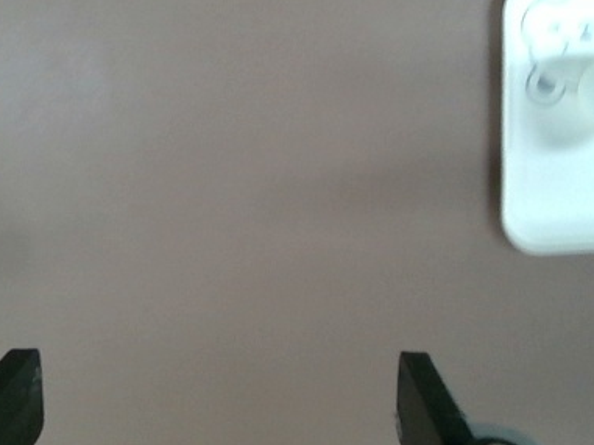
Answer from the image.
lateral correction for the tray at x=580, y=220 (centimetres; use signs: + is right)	27.2
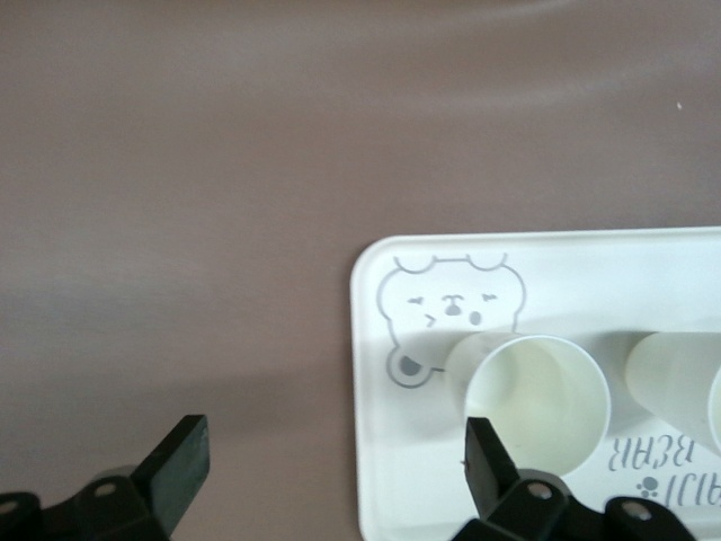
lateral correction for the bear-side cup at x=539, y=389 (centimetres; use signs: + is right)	12.9
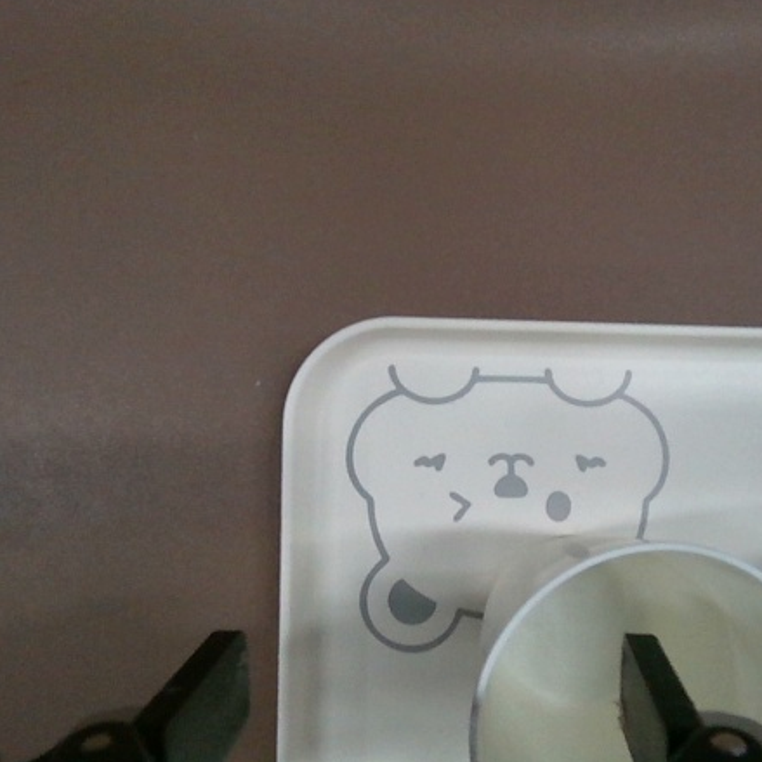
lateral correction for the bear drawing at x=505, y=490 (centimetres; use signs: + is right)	2.0
